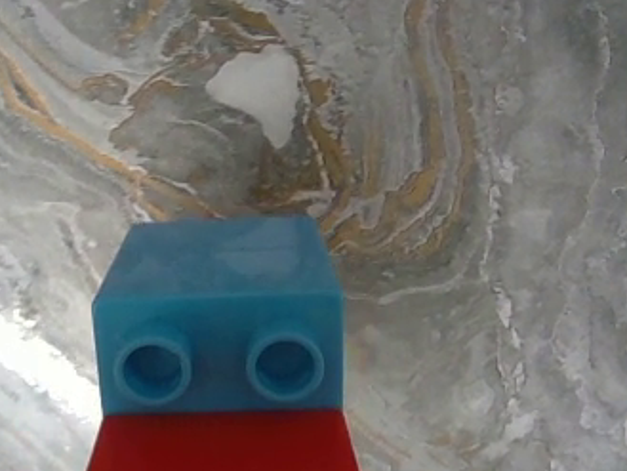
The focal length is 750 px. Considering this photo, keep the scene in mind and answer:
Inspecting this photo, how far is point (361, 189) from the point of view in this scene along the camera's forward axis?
0.17 meters

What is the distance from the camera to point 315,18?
16.0 centimetres

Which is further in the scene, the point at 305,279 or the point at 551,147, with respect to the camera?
the point at 551,147

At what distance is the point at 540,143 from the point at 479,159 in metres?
0.01

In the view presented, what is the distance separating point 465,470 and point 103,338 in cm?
12.9

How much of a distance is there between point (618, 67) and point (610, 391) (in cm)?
7.8

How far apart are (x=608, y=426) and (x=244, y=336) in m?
0.13

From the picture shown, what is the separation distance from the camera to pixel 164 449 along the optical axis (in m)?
0.09

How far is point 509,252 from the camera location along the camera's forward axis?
0.587ft

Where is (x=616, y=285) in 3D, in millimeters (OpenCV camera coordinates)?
(70, 12, 184)

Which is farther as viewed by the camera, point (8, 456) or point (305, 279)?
point (8, 456)

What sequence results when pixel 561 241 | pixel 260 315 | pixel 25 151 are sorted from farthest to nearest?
pixel 561 241 > pixel 25 151 > pixel 260 315

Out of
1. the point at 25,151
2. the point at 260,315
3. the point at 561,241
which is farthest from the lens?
the point at 561,241

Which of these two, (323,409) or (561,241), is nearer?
(323,409)

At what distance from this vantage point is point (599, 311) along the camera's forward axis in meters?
0.19

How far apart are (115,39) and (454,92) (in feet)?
0.24

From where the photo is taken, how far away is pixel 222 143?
0.540 ft

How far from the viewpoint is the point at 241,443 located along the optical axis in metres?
0.09

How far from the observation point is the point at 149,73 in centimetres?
15.9

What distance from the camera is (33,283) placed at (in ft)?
0.55

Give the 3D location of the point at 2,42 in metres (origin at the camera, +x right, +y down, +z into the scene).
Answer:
(-0.066, -0.041, 0.153)

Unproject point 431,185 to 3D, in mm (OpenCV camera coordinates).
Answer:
(26, -11, 173)

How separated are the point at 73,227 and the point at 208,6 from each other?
0.06 m
